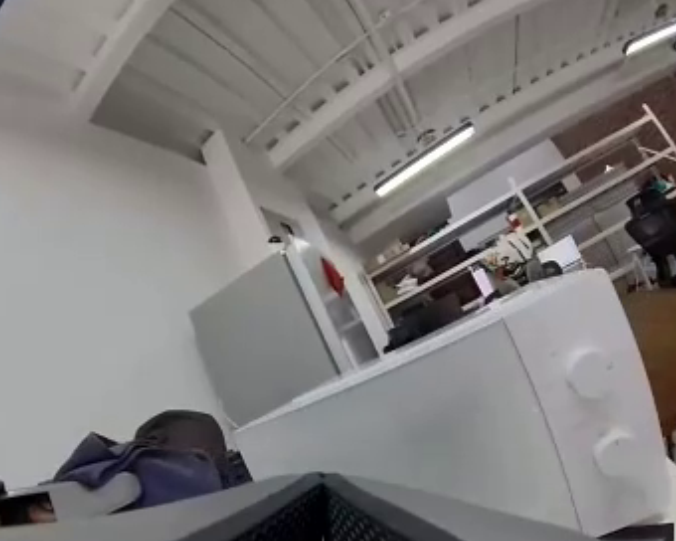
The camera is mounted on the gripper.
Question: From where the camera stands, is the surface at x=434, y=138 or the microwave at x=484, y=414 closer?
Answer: microwave at x=484, y=414

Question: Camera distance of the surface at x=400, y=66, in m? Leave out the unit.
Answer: 2.13

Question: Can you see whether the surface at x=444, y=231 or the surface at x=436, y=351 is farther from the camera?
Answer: surface at x=444, y=231

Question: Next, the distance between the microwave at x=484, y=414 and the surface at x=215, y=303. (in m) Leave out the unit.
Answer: 1.05

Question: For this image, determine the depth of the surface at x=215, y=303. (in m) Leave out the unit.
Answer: 1.09

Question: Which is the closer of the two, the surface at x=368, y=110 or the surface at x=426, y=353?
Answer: surface at x=426, y=353

